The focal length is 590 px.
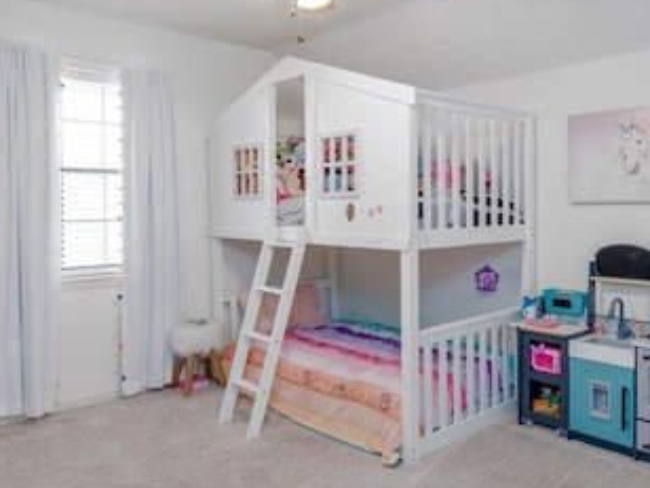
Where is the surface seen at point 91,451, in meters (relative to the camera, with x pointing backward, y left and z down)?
(-3.51, 1.17, 1.09)

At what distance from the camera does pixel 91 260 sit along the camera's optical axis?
4357 millimetres

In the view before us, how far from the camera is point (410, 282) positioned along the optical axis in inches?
120

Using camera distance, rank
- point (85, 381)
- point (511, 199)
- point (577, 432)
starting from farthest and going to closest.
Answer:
point (85, 381) → point (511, 199) → point (577, 432)

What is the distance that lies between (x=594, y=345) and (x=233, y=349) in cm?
258

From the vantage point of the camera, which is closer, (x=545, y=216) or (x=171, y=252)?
(x=545, y=216)

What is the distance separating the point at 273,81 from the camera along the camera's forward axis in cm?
391

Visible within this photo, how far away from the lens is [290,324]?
183 inches

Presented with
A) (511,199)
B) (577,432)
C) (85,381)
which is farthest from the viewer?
(85,381)

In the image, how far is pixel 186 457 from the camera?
3.31 m

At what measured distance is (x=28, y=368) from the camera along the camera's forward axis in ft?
13.2

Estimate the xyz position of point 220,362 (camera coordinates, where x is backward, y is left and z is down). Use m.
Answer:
(-4.54, 0.69, 0.84)

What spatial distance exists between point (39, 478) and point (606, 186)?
3300mm

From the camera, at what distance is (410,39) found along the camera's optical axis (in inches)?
153

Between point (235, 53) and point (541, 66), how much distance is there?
2.46 m

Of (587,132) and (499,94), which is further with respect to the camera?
(499,94)

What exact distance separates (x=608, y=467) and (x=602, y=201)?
147 centimetres

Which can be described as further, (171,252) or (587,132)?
(171,252)

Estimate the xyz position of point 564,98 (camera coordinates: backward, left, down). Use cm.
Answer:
(-341, -151, -92)

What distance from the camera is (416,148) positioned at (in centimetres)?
301

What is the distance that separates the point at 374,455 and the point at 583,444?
1.12 metres

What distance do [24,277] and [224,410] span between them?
1.43 meters

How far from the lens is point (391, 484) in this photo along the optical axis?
2.76m
